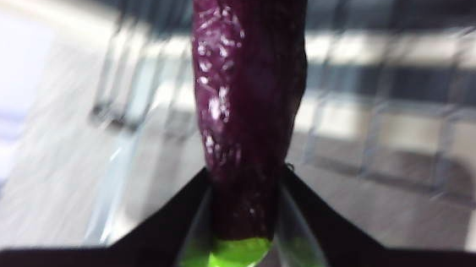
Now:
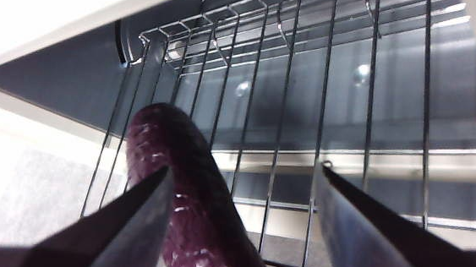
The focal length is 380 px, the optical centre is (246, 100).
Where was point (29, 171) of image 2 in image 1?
[60, 58]
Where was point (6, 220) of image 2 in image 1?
[44, 103]
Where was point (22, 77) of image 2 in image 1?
out of view
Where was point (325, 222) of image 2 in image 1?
on the gripper
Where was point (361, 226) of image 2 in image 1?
on the gripper
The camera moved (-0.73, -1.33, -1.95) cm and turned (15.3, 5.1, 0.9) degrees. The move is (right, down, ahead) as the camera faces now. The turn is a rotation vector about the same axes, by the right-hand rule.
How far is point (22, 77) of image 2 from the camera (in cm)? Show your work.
Same point in image 1: out of view, so can't triangulate
Depth by eye ≈ 24.6 cm
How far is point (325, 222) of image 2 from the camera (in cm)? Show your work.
Same point in image 1: it moves with the camera, so can't triangulate
Depth by eye ≈ 11.9 cm
